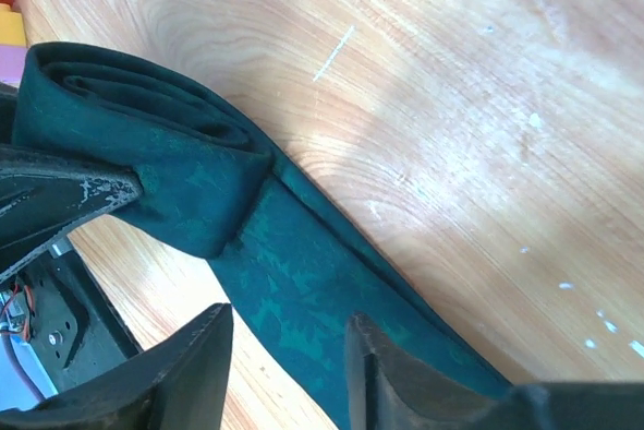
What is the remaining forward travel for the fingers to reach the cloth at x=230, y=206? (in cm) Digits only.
5.3

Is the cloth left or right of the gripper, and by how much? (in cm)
left: 2.4

